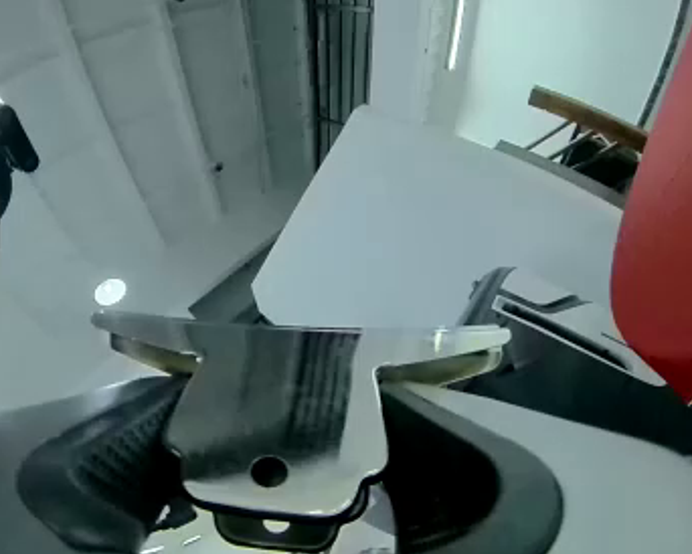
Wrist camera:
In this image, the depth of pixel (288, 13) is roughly 13.4 feet.
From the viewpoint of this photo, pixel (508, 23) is 8.3 feet away.
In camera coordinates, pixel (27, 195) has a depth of 8.8 feet.
